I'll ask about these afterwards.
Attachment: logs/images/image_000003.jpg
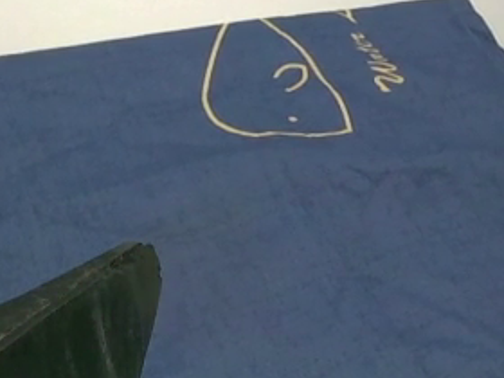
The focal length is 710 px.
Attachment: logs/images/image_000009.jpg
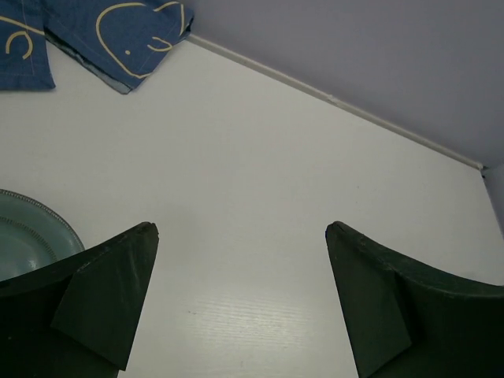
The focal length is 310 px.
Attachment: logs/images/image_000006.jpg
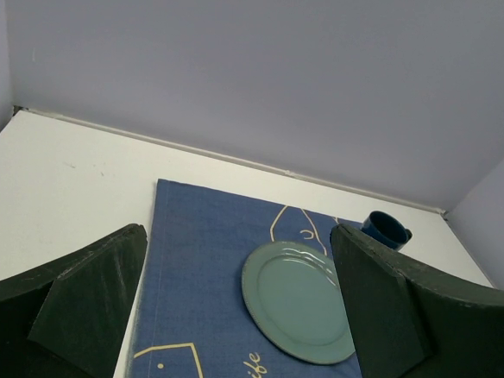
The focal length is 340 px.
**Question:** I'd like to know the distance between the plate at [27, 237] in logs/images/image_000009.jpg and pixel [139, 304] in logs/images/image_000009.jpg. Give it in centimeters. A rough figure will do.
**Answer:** 26 centimetres.

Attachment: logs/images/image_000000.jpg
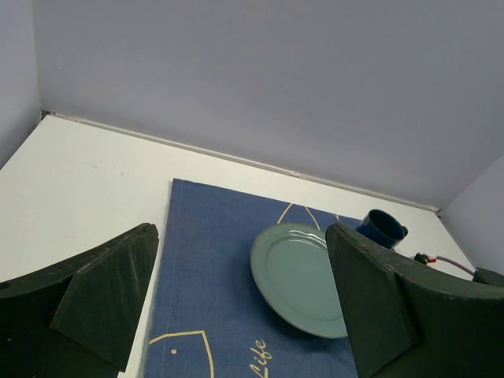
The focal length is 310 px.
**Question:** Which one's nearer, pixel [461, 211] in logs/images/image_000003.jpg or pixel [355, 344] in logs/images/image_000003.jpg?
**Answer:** Pixel [355, 344] in logs/images/image_000003.jpg.

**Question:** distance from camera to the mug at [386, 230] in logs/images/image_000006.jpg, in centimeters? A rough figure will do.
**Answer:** 69 centimetres.

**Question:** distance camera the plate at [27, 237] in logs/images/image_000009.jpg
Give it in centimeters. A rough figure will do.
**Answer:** 31 centimetres.

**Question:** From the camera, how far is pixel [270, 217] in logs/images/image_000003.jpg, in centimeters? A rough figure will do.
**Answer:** 51 centimetres.

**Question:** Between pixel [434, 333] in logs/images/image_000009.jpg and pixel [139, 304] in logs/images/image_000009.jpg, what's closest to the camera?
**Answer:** Pixel [434, 333] in logs/images/image_000009.jpg.

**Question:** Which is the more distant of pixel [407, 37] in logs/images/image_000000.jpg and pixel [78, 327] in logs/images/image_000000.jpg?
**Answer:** Pixel [407, 37] in logs/images/image_000000.jpg.

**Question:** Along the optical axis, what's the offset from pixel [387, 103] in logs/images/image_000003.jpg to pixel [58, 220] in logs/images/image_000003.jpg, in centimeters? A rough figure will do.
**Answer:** -11 centimetres.

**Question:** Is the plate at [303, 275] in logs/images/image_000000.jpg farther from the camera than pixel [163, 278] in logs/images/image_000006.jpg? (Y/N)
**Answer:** Y.

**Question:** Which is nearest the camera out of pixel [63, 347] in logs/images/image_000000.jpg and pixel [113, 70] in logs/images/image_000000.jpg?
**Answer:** Pixel [63, 347] in logs/images/image_000000.jpg.

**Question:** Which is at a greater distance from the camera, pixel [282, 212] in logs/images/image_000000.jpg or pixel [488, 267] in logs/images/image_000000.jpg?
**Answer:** Pixel [488, 267] in logs/images/image_000000.jpg.

